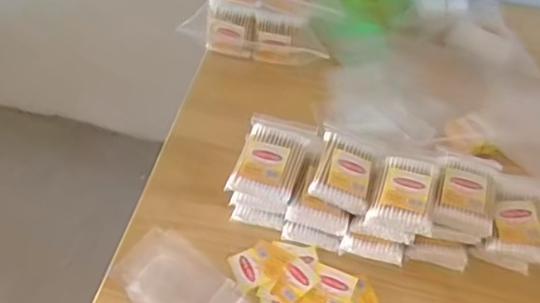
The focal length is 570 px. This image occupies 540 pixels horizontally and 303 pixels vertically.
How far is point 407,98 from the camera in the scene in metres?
0.645

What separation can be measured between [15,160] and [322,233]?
88.6 centimetres

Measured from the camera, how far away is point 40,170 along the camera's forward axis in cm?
122.5

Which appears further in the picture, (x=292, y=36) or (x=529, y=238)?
(x=292, y=36)

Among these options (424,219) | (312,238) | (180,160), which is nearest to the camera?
(424,219)

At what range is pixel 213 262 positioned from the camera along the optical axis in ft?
1.782

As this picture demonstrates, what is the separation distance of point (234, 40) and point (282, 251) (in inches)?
10.67

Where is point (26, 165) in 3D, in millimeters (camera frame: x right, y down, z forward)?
(-518, 29, 1215)

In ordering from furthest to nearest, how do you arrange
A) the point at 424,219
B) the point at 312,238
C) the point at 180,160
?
the point at 180,160
the point at 312,238
the point at 424,219

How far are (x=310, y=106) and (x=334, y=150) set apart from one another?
0.139 metres

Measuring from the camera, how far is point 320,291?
527mm

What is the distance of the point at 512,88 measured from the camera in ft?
2.192

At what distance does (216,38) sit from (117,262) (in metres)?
0.296

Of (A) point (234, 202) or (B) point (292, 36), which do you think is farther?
(B) point (292, 36)

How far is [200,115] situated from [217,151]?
0.046 metres

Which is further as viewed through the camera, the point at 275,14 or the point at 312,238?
the point at 275,14

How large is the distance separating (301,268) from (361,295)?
0.196 feet

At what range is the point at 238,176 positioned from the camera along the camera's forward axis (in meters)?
0.524

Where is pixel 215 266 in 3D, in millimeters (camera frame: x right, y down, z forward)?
(-51, 109, 540)

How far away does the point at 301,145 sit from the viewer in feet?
1.801

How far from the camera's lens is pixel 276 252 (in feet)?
1.811

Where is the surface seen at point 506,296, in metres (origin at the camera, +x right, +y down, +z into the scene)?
(0.219, 0.135, 0.528)

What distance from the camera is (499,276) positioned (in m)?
0.541
